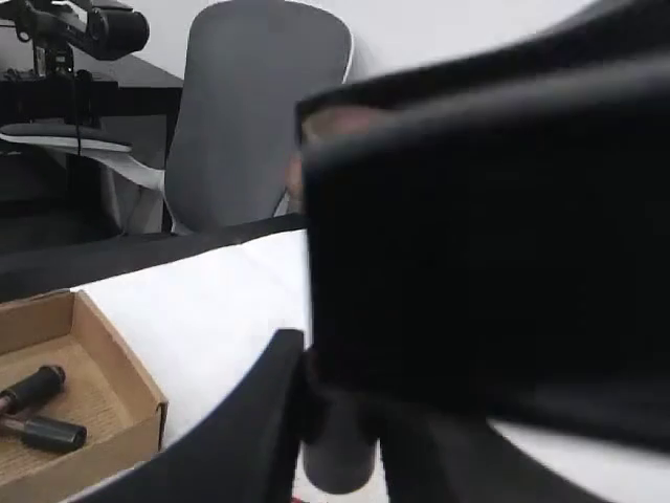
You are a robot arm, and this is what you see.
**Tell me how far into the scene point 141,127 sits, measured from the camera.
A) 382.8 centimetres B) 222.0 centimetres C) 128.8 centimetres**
C

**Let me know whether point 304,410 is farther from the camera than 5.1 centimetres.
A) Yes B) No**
A

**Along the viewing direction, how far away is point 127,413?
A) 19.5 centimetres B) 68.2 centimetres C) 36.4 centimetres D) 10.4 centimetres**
C

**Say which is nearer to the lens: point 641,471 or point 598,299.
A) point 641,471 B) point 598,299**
B

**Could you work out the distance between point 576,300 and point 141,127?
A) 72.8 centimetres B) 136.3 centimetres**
B

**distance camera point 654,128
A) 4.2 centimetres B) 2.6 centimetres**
A

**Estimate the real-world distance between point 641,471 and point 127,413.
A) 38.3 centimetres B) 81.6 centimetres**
A

